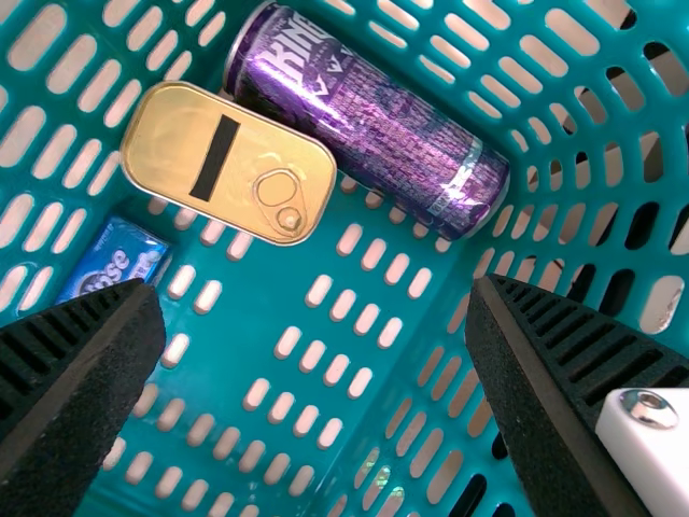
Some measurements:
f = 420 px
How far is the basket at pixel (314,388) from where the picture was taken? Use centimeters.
26.4
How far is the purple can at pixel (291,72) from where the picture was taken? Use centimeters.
20.1
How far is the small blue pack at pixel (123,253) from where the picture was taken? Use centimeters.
22.5
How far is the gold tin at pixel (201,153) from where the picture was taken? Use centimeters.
20.5
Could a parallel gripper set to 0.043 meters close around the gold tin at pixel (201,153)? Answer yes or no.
No.
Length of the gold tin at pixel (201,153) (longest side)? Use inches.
4.0
